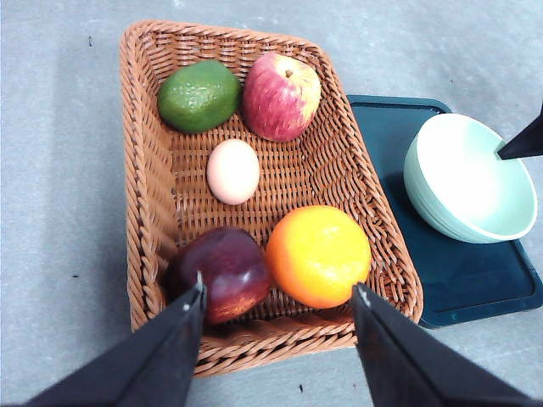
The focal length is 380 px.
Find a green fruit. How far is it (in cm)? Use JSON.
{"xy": [198, 97], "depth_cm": 32.3}
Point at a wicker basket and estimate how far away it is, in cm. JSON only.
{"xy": [323, 167], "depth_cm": 36.5}
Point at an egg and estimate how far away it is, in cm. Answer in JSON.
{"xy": [232, 164], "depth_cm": 31.1}
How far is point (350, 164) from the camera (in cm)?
34.1
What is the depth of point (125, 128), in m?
0.28
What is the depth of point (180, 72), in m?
0.33
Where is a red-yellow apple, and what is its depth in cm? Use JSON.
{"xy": [282, 92], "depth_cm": 32.9}
